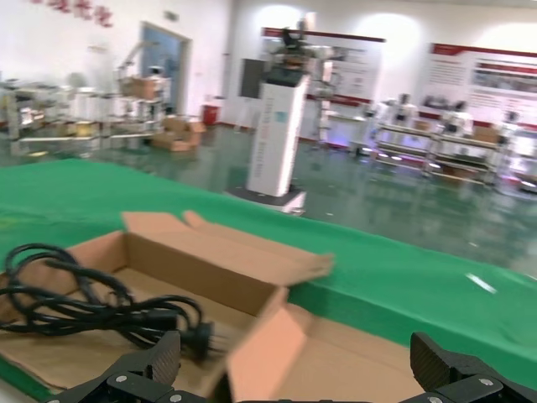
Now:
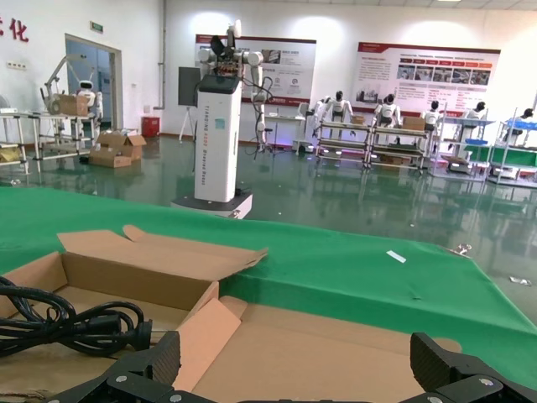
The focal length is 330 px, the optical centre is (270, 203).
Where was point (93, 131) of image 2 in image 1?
[158, 115]
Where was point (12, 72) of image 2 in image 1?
[92, 55]
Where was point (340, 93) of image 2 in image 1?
[405, 96]
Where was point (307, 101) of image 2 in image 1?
[369, 101]
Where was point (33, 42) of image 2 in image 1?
[115, 27]
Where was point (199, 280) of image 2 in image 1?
[264, 283]
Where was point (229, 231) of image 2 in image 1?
[289, 229]
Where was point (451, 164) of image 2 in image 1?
[524, 183]
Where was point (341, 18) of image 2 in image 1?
[416, 16]
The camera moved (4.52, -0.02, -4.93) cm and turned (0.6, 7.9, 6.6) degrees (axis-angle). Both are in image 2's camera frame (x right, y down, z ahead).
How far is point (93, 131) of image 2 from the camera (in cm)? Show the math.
In image 1: (158, 115)
Lens distortion: small
Without the rotation = (158, 115) rotated by (-0.6, -7.9, -6.6) degrees = (95, 130)
Shift in x = 95 - 93 = 2 px, too small to triangulate
Estimated depth ~ 512.5 cm
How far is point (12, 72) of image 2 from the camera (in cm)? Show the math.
In image 1: (92, 55)
Lens distortion: small
Without the rotation = (92, 55) rotated by (-0.6, -7.9, -6.6) degrees = (11, 71)
Shift in x = 11 - 12 = -1 px, too small to triangulate
Estimated depth ~ 445.9 cm
